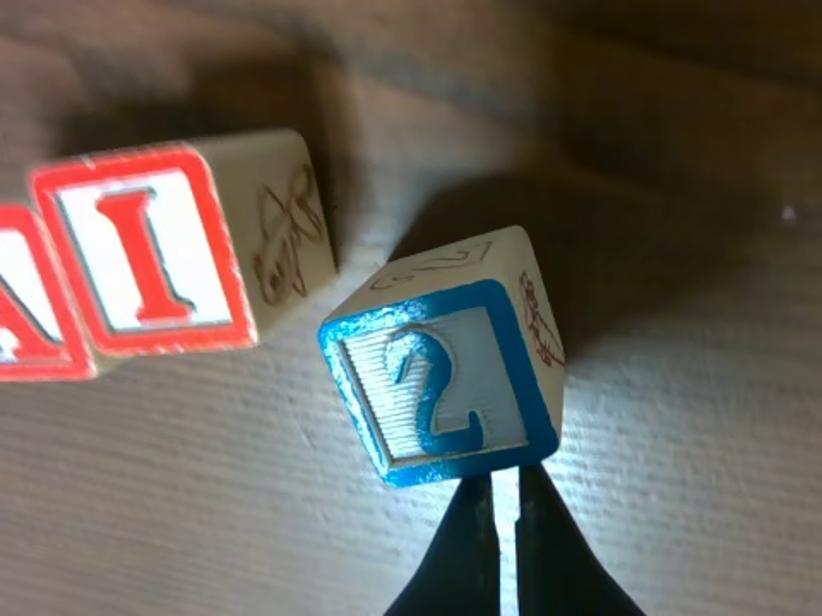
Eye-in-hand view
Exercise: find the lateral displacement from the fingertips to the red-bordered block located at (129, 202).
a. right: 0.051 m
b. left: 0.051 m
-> b. left: 0.051 m
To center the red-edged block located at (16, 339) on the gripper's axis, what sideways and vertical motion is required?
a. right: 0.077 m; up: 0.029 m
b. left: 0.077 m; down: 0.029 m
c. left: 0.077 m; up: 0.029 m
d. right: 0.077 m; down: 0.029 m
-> c. left: 0.077 m; up: 0.029 m
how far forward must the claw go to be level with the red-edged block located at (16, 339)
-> 0.007 m.
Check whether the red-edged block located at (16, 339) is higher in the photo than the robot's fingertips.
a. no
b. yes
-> b. yes
